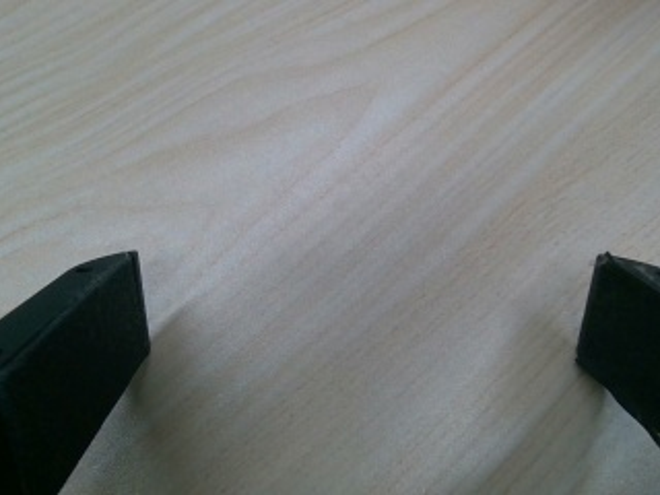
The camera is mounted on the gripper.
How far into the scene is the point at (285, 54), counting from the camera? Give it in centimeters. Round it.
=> 14
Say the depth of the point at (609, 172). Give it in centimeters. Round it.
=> 12
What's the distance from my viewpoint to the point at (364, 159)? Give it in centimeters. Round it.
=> 12
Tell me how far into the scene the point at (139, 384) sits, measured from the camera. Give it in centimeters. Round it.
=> 10
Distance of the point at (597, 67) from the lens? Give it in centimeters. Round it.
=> 14
